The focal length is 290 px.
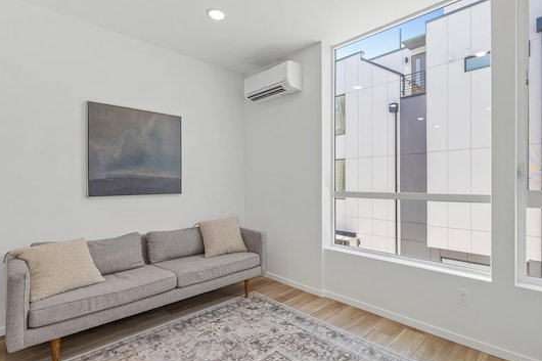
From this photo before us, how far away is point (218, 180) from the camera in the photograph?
3.90 metres

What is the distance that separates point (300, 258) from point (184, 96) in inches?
92.7

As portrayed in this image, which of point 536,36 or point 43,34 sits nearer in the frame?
point 536,36

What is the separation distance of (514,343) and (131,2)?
12.8 ft

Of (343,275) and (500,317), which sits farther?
(343,275)

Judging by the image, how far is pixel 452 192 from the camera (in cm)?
241

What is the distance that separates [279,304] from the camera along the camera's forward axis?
9.80 feet

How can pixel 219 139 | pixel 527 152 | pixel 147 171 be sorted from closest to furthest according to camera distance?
pixel 527 152 < pixel 147 171 < pixel 219 139

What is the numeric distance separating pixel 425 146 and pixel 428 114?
29 cm

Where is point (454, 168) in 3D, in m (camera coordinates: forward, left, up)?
(2.40, -1.55, 0.10)

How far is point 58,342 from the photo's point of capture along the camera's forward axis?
2.05 meters

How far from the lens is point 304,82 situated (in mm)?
3367

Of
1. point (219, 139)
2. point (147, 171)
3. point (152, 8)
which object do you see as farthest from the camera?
point (219, 139)

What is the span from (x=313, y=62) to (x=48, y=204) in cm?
292

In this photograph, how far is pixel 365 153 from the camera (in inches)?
121

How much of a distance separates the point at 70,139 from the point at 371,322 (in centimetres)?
320

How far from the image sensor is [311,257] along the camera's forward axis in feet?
10.9

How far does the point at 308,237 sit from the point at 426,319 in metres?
1.40

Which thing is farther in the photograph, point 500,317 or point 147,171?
point 147,171

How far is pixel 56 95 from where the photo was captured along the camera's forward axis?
2.74 metres

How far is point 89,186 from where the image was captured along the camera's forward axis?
9.39 ft

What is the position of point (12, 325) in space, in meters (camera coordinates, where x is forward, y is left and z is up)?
(1.86, 1.57, -0.89)

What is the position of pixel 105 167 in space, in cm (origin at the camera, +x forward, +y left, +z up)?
(295, 159, 13)
